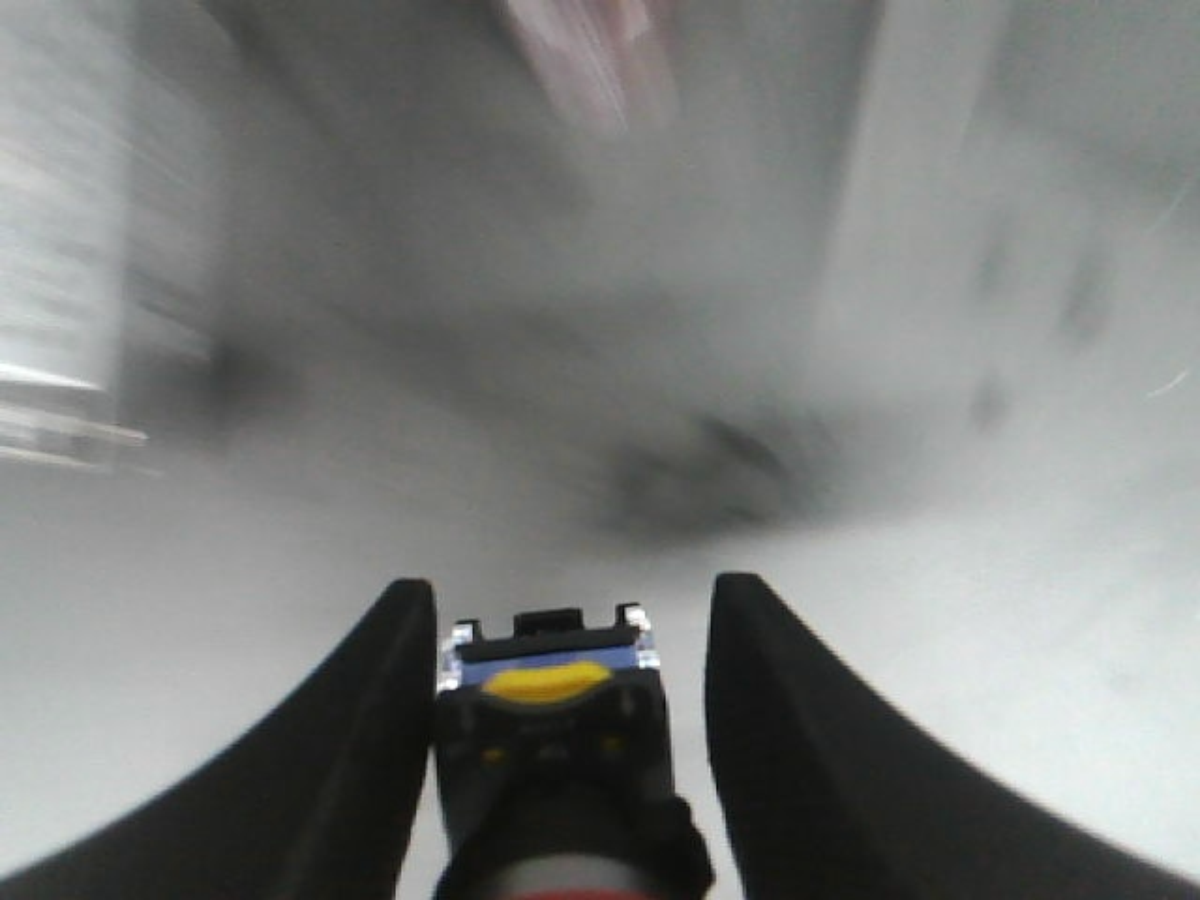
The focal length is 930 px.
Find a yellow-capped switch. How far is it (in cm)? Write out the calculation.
Location: (555, 683)
Edge pixels: (486, 692), (611, 676)
Size in the image = sqrt((611 - 486)^2 + (692 - 676)^2) = 126 px
Real size ≈ 1.4 cm
Depth = focal length * real size / size in the image = 930 * 1.4 / 126 = 10.3 cm
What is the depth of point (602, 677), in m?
0.105
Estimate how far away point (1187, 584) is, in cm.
18.9
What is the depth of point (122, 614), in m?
0.208
